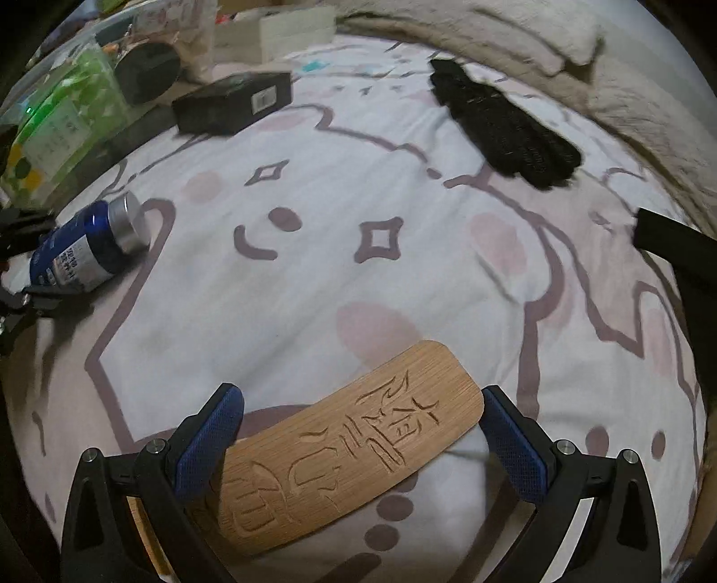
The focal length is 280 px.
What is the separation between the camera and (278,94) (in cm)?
21.7

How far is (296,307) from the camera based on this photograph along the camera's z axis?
0.12 meters

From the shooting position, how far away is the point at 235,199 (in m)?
0.16

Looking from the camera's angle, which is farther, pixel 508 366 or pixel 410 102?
pixel 410 102

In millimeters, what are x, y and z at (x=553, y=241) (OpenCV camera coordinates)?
(136, -47, 158)

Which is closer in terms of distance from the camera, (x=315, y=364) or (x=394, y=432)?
(x=394, y=432)

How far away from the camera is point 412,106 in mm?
245

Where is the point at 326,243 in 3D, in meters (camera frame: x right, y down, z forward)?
(-0.018, -0.034, 0.141)

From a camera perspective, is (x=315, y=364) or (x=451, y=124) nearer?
(x=315, y=364)

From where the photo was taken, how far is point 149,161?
19.8 centimetres

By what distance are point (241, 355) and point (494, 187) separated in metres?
0.20

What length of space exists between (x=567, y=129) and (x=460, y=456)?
0.50m

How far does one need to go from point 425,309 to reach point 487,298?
0.04 m

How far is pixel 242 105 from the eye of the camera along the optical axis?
0.621 ft

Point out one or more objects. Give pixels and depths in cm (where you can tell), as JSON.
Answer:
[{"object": "green packet", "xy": [67, 117]}, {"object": "clear container", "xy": [53, 62]}, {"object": "wooden board", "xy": [350, 448], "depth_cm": 8.6}]

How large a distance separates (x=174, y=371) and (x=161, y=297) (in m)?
0.05

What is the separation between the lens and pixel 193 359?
107mm

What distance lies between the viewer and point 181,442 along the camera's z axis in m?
0.07
